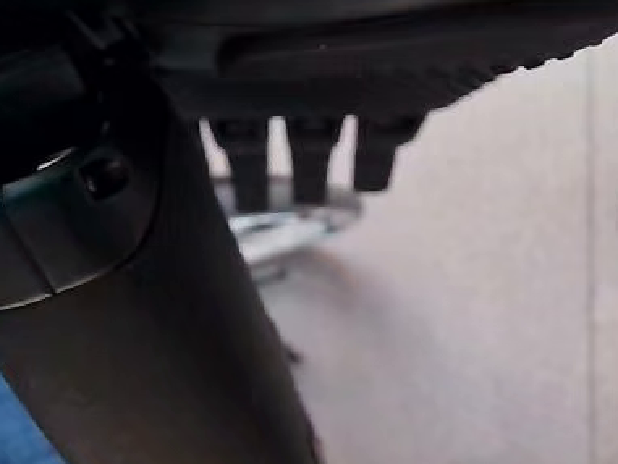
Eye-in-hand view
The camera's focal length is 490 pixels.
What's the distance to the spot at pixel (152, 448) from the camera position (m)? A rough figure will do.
roughly 0.07 m
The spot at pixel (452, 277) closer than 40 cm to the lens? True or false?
false
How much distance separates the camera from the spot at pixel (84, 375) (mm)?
roughly 62 mm
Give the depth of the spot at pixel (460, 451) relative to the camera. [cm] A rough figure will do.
roughly 66 cm
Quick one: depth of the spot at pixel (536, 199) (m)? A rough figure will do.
roughly 0.64 m
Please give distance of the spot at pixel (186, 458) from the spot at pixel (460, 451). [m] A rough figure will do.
roughly 0.68 m
